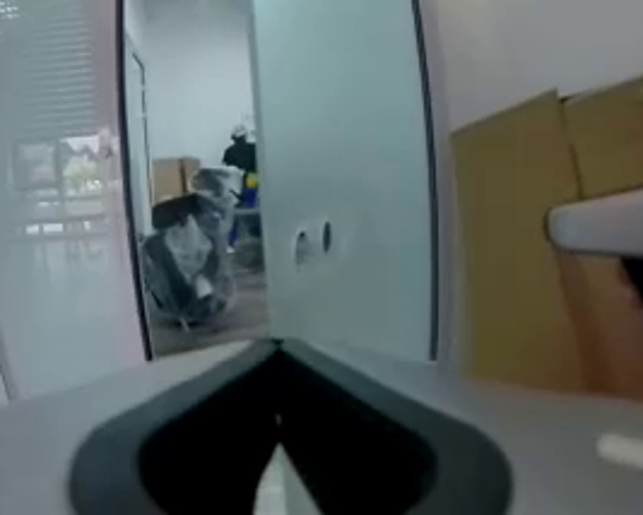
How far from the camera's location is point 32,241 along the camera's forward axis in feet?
2.32

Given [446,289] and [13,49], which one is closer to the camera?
[13,49]

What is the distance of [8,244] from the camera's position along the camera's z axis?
68.6cm

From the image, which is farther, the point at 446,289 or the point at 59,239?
the point at 446,289

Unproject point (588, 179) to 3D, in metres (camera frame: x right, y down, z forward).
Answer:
(0.494, -0.117, 0.601)

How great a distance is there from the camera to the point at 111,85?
2.247ft

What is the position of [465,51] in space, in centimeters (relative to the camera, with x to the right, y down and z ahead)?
(44.3, -57.2, 92.9)

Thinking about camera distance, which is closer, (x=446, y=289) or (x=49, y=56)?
(x=49, y=56)

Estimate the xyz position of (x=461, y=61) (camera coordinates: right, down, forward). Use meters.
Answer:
(0.426, -0.544, 0.938)

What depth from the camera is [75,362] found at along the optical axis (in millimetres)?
814

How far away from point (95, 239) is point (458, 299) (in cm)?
100.0

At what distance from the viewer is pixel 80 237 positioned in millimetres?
748

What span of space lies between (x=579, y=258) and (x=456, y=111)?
2.199 ft

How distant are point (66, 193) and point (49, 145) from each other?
124 mm

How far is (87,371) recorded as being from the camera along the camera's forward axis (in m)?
0.83

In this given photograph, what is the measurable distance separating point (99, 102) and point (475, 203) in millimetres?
918

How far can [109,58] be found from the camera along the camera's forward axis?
2.185ft

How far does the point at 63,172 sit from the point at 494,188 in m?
1.00

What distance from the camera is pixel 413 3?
2.923 ft

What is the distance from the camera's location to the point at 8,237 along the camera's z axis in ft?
2.24

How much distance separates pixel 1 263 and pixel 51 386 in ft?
1.15
